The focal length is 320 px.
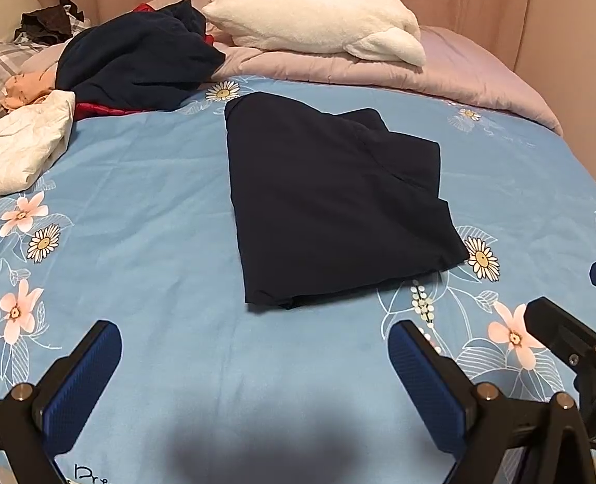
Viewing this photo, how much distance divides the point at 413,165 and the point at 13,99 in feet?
3.153

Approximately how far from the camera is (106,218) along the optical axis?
0.392 metres

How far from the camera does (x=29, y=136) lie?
0.409 meters

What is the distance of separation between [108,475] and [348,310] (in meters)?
0.287

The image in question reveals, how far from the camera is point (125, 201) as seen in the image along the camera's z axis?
41.6 cm

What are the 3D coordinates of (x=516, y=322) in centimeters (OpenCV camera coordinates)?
(27.0, 9.9, 31.6)

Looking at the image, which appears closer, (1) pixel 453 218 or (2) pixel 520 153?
(1) pixel 453 218

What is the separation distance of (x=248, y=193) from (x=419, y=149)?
10.29 inches

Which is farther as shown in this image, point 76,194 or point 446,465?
point 76,194

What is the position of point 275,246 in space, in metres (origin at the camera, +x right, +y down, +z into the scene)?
(-0.023, 0.004, 0.328)

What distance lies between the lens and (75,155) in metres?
0.489

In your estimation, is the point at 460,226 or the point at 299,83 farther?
the point at 299,83

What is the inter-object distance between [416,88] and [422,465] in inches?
30.83

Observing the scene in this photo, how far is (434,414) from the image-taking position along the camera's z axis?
0.079m

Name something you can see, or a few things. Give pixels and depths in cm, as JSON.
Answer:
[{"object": "blue floral bedspread", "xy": [154, 205], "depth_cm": 41.4}, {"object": "folded navy garment", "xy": [331, 205], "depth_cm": 35.3}]

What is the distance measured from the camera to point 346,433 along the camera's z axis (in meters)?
0.243

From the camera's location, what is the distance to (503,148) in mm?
538

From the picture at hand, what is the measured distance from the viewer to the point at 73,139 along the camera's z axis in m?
0.528
